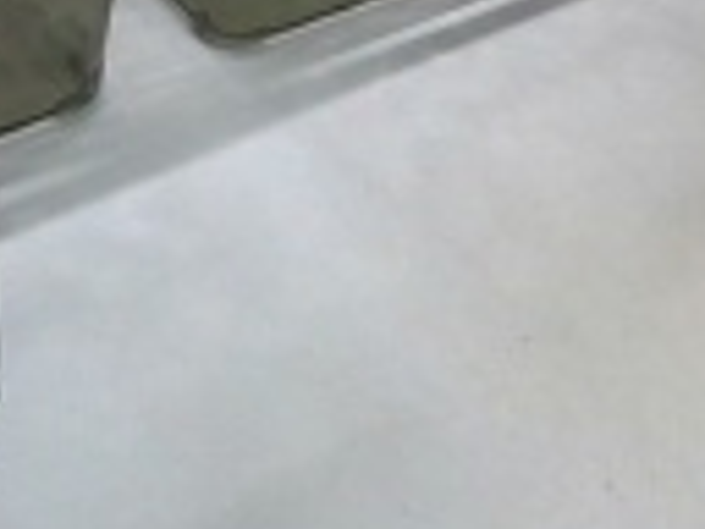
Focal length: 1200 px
What's the range from the camera to the point at 581,509? I'd estimate 22.5 cm.
Where along the depth axis is the point at 652,438, counting from the camera? I'd estimate 23.9 cm.
Which is farther out, the point at 658,118 or the point at 85,382? Farther: the point at 658,118
So how far away from us is the point at 239,195 in this picture? About 25.5 cm.
